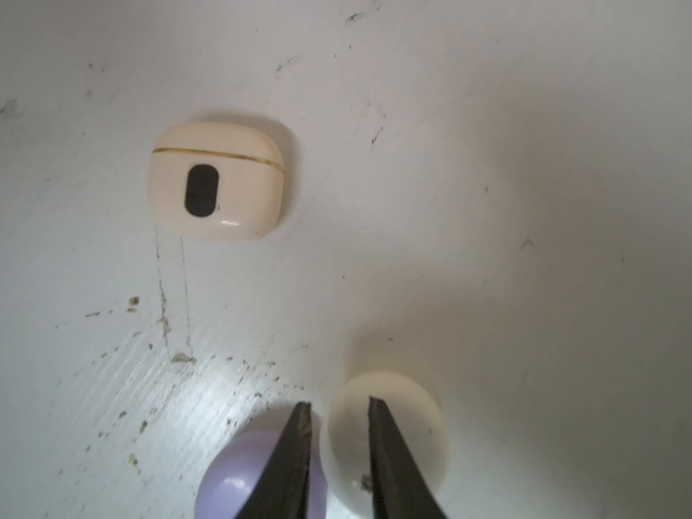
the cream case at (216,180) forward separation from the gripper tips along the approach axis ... 5.0 cm
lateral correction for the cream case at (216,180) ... left
